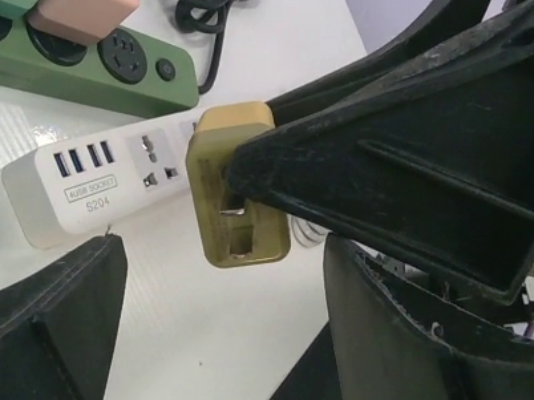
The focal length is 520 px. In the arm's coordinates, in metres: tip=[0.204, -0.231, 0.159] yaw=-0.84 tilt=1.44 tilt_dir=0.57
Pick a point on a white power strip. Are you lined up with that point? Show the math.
White power strip: pixel (80, 184)
Going straight down, the gripper lands at: (212, 242)
Offset right in the image ≈ 0.023 m (as if seen from straight overhead; perspective puts the point's pixel left of the landing spot)
Offset up in the image ≈ 0.066 m
Image right, in the arm's axes = (cos(yaw), sin(yaw)) = (cos(-0.84), sin(-0.84)) = (0.667, -0.745)
Image up, in the arm's axes = (-sin(yaw), cos(yaw)) = (0.745, 0.667)
Move = offset right × image right + offset up × image up = 0.023 × (0.667, -0.745) + 0.066 × (0.745, 0.667) = (0.065, 0.027) m
Goal = tip + move = (0.204, -0.231) + (0.065, 0.027) = (0.269, -0.204) m
Length of the move = √(0.065² + 0.027²) = 0.070 m
Lined up (within 0.02 m)? 0.070 ≥ 0.02, so no
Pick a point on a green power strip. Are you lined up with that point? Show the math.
Green power strip: pixel (157, 87)
Going straight down, the gripper lands at: (212, 242)
Offset right in the image ≈ 0.067 m (as if seen from straight overhead; perspective puts the point's pixel left of the landing spot)
Offset up in the image ≈ 0.155 m
Image right, in the arm's axes = (cos(yaw), sin(yaw)) = (cos(-0.84), sin(-0.84)) = (0.667, -0.745)
Image up, in the arm's axes = (-sin(yaw), cos(yaw)) = (0.745, 0.667)
Move = offset right × image right + offset up × image up = 0.067 × (0.667, -0.745) + 0.155 × (0.745, 0.667) = (0.160, 0.053) m
Goal = tip + move = (0.204, -0.231) + (0.160, 0.053) = (0.364, -0.178) m
Length of the move = √(0.160² + 0.053²) = 0.169 m
Lined up (within 0.02 m)? 0.169 ≥ 0.02, so no
